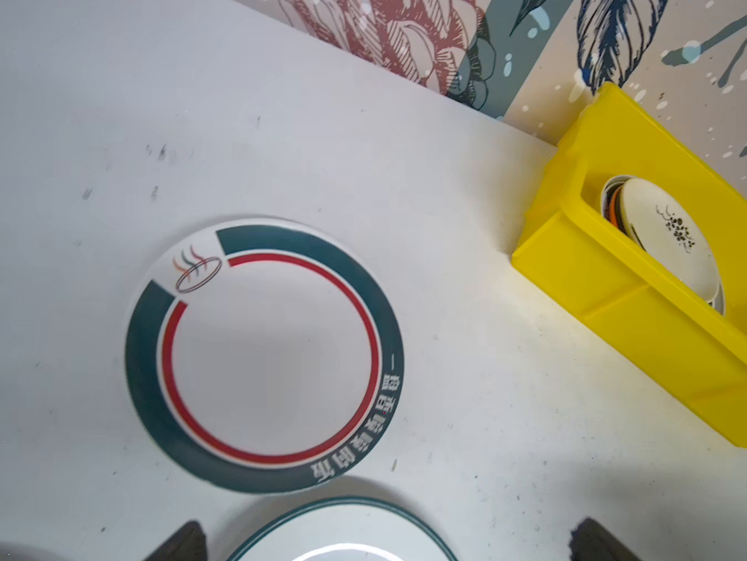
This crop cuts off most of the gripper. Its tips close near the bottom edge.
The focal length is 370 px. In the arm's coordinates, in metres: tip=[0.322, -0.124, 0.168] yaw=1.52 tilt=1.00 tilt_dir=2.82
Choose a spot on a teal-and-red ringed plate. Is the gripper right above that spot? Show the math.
Teal-and-red ringed plate: at (267, 356)
Spot straight below the gripper: (285, 538)
Gap right in the picture ≈ -0.024 m
Gap up in the picture ≈ 0.103 m
Picture right, in the arm's axes = (cos(yaw), sin(yaw)) = (cos(1.52), sin(1.52)) = (0.051, 0.999)
Picture up, in the arm's axes = (-sin(yaw), cos(yaw)) = (-0.999, 0.051)
Move = gap right * picture right + gap up * picture up = -0.024 * (0.051, 0.999) + 0.103 * (-0.999, 0.051) = (-0.104, -0.019) m
Goal = tip + move = (0.322, -0.124) + (-0.104, -0.019) = (0.218, -0.143) m
Distance to move = sqrt((-0.104)^2 + (-0.019)^2) = 0.106 m
Lined up (within 0.02 m)? 0.106 >= 0.02, so no
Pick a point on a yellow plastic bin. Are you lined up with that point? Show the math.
Yellow plastic bin: at (664, 322)
Spot straight below the gripper: (285, 538)
Gap right in the picture ≈ 0.318 m
Gap up in the picture ≈ 0.164 m
Picture right, in the arm's axes = (cos(yaw), sin(yaw)) = (cos(1.52), sin(1.52)) = (0.051, 0.999)
Picture up, in the arm's axes = (-sin(yaw), cos(yaw)) = (-0.999, 0.051)
Move = gap right * picture right + gap up * picture up = 0.318 * (0.051, 0.999) + 0.164 * (-0.999, 0.051) = (-0.148, 0.326) m
Goal = tip + move = (0.322, -0.124) + (-0.148, 0.326) = (0.174, 0.202) m
Distance to move = sqrt((-0.148)^2 + 0.326^2) = 0.358 m
Lined up (within 0.02 m)? 0.358 >= 0.02, so no
